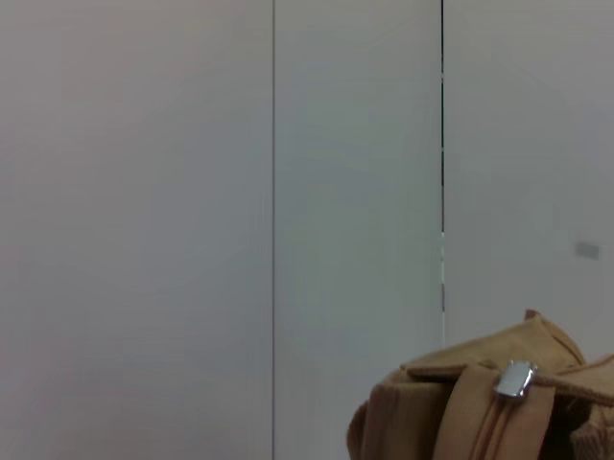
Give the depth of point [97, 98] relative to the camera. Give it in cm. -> 45.2
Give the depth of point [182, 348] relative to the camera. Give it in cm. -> 51.9
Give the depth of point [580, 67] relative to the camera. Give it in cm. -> 82.6
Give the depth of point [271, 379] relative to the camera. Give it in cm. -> 61.1
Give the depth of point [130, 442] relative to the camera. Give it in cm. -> 47.6
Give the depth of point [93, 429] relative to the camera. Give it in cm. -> 45.3
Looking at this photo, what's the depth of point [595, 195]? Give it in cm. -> 80.9
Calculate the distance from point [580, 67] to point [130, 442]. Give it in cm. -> 75.1
